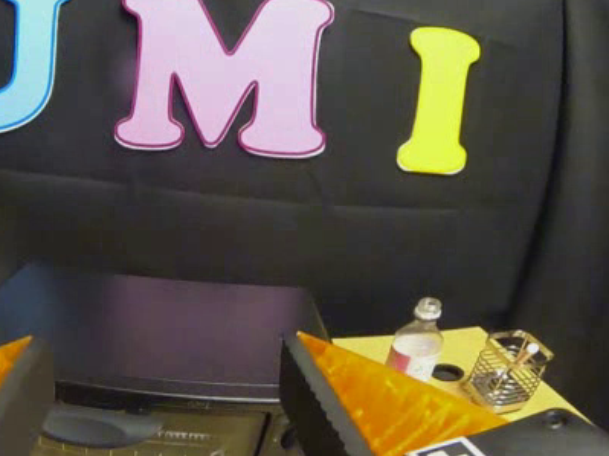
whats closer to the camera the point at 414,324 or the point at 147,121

The point at 414,324

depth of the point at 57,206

74.7 centimetres

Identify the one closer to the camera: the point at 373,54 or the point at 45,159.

The point at 45,159

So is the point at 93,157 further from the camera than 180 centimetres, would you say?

No

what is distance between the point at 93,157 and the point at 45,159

8.2 centimetres

